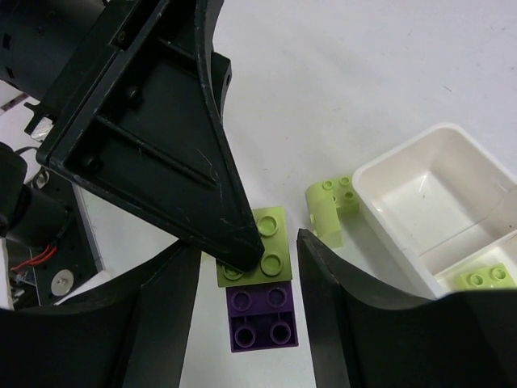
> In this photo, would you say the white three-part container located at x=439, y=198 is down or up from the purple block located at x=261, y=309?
up
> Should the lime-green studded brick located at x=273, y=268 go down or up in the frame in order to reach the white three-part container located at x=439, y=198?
up
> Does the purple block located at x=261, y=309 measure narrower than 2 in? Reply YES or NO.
YES.
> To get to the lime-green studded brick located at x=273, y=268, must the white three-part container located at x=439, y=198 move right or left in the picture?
left
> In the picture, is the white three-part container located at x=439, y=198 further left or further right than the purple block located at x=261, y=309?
right
